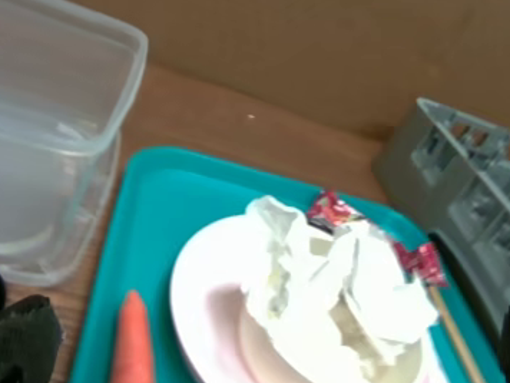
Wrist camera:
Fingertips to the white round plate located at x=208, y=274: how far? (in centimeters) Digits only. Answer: 23.0
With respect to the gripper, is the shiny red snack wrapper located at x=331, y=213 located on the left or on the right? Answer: right
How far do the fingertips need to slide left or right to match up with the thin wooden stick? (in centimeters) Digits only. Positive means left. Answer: -14.8
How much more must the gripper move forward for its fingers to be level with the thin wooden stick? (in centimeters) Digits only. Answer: 16.7
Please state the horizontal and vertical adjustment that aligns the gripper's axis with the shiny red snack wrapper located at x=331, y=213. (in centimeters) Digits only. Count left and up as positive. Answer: (-4.5, -15.8)
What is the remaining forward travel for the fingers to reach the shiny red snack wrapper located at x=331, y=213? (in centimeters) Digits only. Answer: 28.3
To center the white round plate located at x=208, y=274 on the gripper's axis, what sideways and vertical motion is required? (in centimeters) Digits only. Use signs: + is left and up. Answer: (4.9, -13.8)
